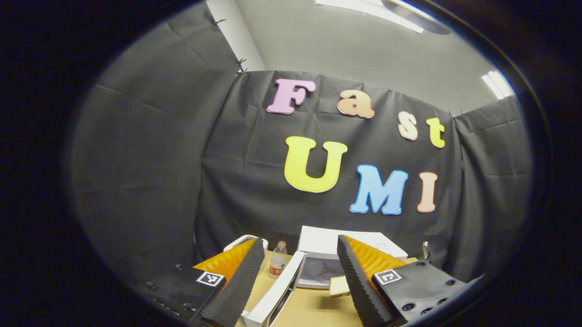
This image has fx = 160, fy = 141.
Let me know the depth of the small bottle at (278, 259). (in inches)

About 20.2 inches.

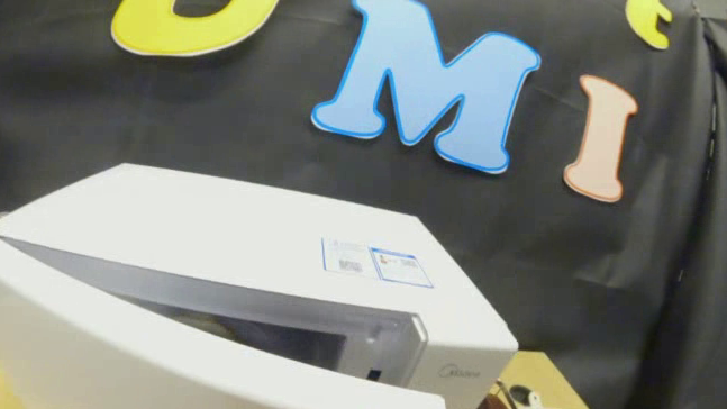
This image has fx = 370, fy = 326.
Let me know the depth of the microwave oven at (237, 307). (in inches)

About 8.0 inches.

